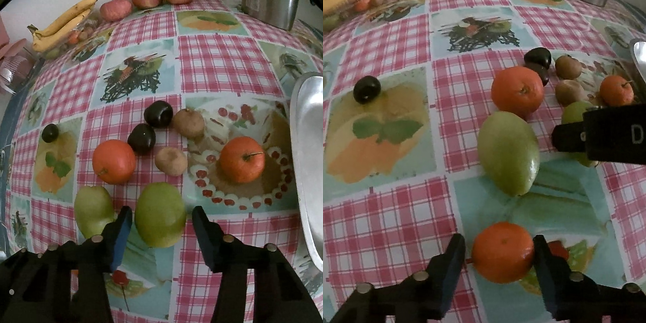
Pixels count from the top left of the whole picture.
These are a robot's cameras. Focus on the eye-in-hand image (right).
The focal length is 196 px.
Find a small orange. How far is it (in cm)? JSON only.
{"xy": [502, 251], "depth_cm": 9.9}
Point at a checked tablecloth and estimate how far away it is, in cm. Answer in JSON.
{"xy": [375, 230], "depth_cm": 12.3}
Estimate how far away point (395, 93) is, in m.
0.15
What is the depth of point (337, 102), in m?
0.14
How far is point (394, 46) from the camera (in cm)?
16.4
